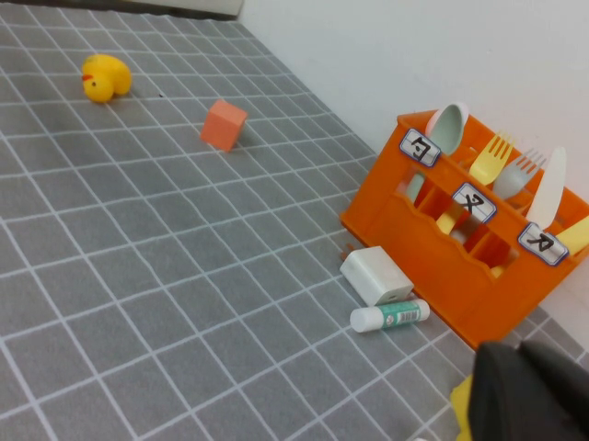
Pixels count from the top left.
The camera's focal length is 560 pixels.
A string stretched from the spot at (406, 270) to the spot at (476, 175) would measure 117 mm.
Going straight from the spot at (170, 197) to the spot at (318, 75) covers 408 mm.
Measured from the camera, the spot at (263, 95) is 741 mm away.
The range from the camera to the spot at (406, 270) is 572 mm.
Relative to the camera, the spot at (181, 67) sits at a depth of 690 mm.
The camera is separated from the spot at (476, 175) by 548 mm.
